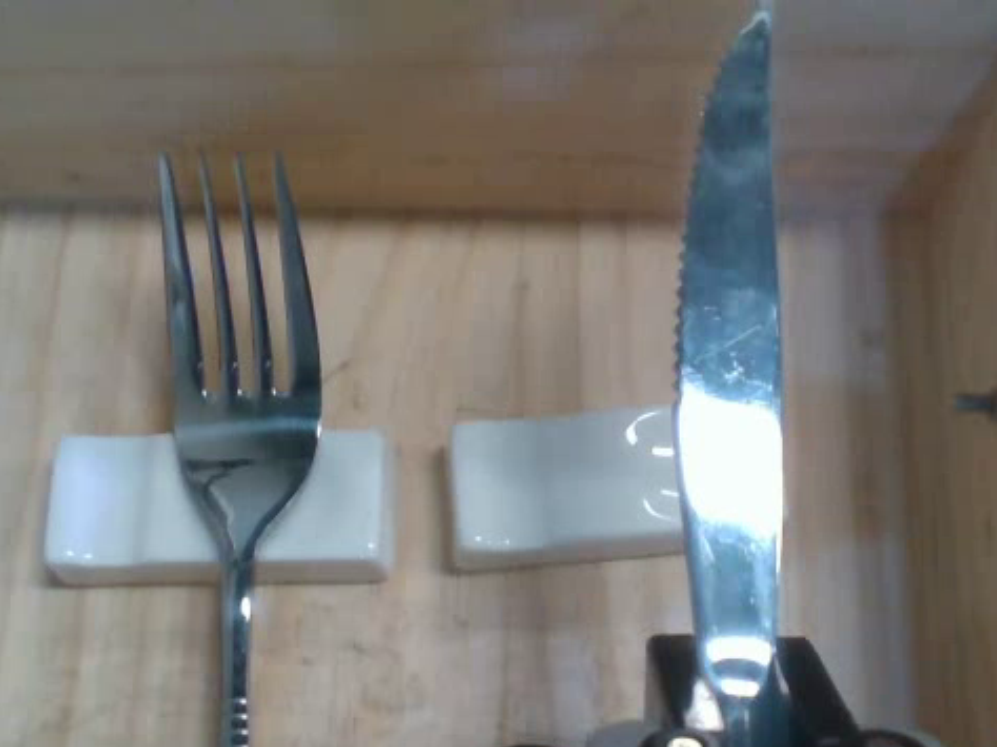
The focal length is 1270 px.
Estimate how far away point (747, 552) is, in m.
0.174
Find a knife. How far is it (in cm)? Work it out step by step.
Location: (728, 362)
Edge pixels: (676, 409), (781, 409)
Size in pixels = 781 - 676 = 105 px
Actual size ≈ 1.4 cm
Depth = focal length × actual size / size in pixels = 1270 × 1.4 / 105 = 16.9 cm
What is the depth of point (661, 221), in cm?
32.0
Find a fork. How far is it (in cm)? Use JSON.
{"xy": [247, 442], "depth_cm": 27.8}
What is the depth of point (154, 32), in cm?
26.3
